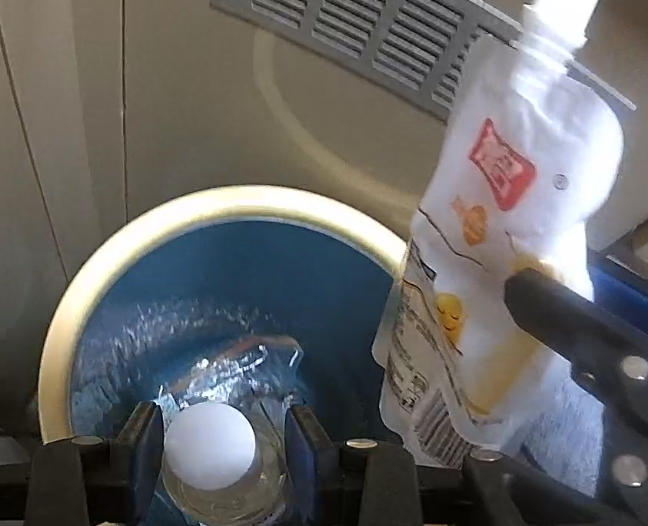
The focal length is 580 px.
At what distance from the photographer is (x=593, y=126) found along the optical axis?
14.3 centimetres

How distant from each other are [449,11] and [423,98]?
0.211ft

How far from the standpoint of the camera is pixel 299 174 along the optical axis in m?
0.429

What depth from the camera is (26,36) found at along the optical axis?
31.8 cm

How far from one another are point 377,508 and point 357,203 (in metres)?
0.362

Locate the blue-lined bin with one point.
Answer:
(78,305)

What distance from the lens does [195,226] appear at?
1.263 ft

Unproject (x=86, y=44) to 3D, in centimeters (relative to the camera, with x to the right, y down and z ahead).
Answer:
(-17.1, -16.5, 38.1)

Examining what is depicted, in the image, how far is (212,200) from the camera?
393 mm

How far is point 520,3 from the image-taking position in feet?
0.815

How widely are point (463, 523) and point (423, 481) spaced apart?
0.011m

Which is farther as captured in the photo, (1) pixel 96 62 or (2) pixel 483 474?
(1) pixel 96 62

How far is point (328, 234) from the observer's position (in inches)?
16.20

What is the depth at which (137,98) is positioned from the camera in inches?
16.42

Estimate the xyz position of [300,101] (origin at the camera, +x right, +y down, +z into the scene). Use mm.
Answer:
(-13, -105, 365)

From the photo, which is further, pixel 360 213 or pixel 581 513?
pixel 360 213

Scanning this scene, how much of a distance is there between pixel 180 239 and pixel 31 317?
0.899 ft

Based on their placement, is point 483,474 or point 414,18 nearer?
point 483,474
